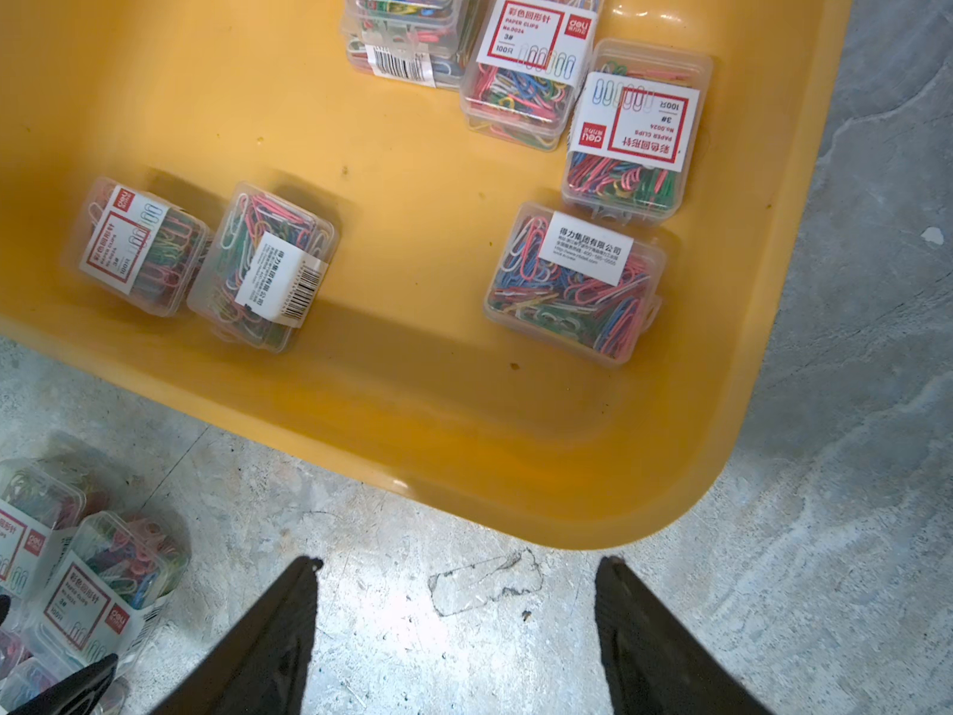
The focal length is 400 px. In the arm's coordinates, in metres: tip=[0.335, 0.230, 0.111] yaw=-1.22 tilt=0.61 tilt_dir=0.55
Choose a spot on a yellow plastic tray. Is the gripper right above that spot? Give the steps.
Yellow plastic tray: pixel (184, 98)
Where the gripper would land: (482, 493)
Error right in the image ≈ -0.174 m
Error up in the image ≈ 0.208 m
Image right, in the arm's axes = (cos(yaw), sin(yaw)) = (cos(-1.22), sin(-1.22)) = (0.344, -0.939)
Image up, in the arm's axes = (-sin(yaw), cos(yaw)) = (0.939, 0.344)
Move = error right × image right + error up × image up = -0.174 × (0.344, -0.939) + 0.208 × (0.939, 0.344) = (0.135, 0.235) m
Goal = tip + move = (0.335, 0.230) + (0.135, 0.235) = (0.470, 0.465) m
Distance to move = √(0.135² + 0.235²) = 0.271 m
Lined up (within 0.02 m)? 0.271 ≥ 0.02, so no
